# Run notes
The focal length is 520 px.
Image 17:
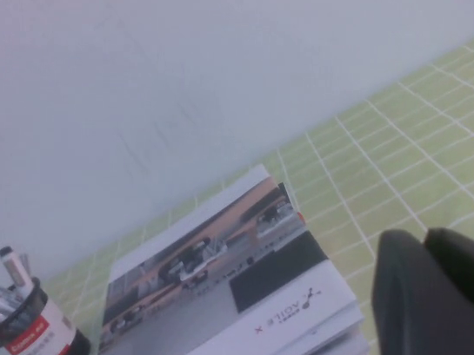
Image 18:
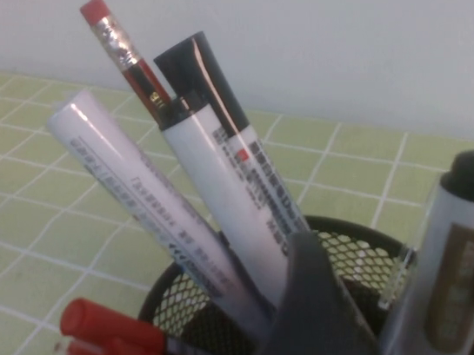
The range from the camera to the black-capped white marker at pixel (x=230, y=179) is 0.14 metres.
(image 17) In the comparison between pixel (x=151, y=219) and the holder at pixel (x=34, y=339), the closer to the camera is the holder at pixel (x=34, y=339).
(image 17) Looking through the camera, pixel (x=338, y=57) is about 0.75 metres away.
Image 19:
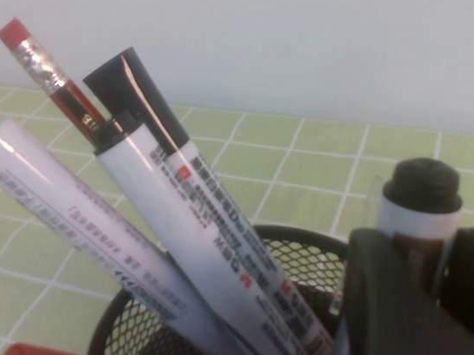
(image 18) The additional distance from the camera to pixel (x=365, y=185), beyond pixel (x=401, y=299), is 0.22 metres.
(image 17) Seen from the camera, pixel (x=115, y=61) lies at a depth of 0.73 metres.
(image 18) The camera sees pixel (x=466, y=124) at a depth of 0.39 metres.
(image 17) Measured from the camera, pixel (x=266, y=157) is 0.80 metres away.
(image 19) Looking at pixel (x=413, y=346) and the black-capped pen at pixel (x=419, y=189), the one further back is the black-capped pen at pixel (x=419, y=189).
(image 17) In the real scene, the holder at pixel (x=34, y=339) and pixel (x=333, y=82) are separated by 0.52 metres, point to point.
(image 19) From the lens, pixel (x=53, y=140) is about 0.43 metres away.
